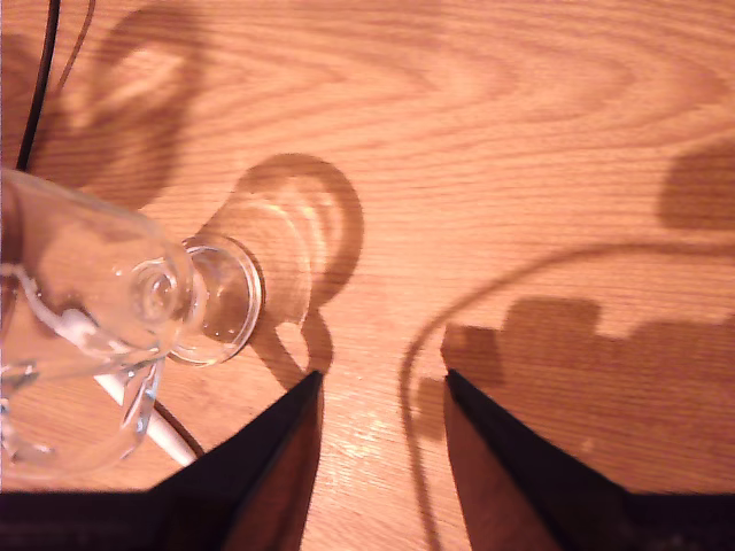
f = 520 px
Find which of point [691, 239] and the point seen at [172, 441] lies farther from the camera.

the point seen at [172, 441]

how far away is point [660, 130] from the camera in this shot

about 6.9 inches

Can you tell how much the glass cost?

No, I can't tell its price.

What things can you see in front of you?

I can see a clear glass with a handle, a white stick-like object, thin cables and my dark gripper fingers over a wood-grain surface.

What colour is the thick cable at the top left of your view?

It's black.

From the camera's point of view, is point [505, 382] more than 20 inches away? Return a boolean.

false

